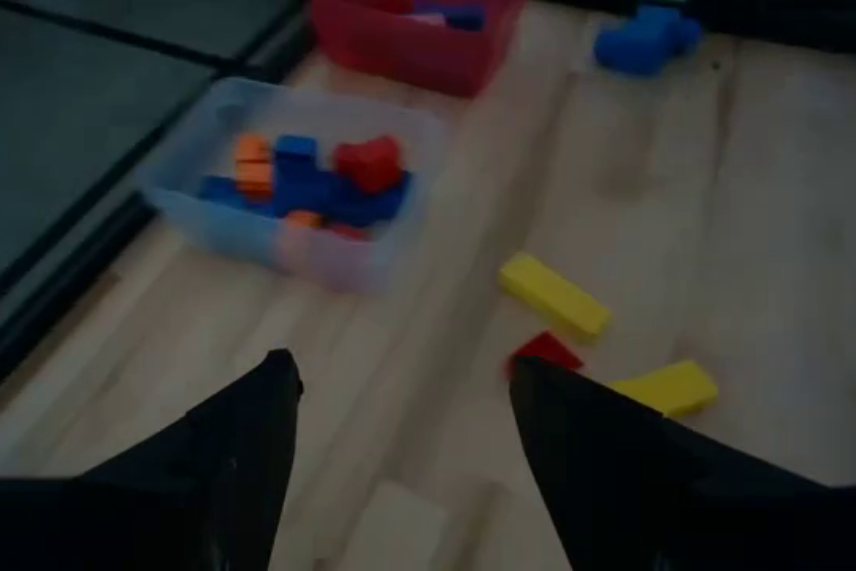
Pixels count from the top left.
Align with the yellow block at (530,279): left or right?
right

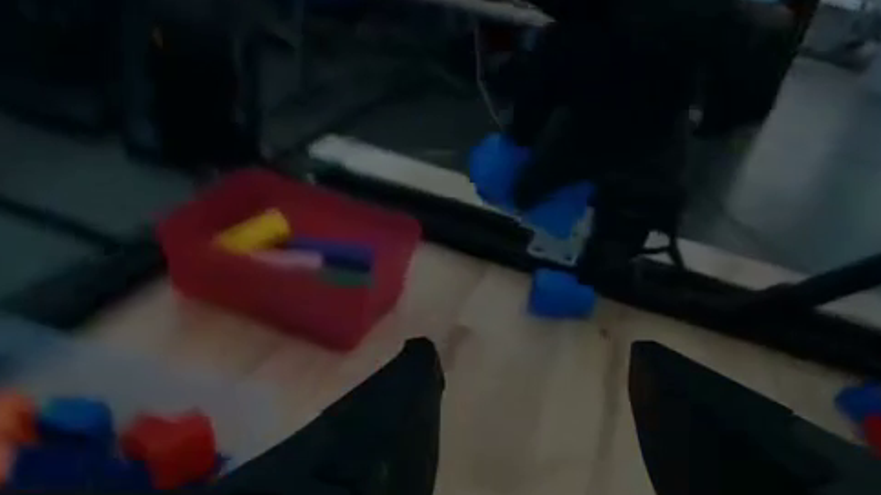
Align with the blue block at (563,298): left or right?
right

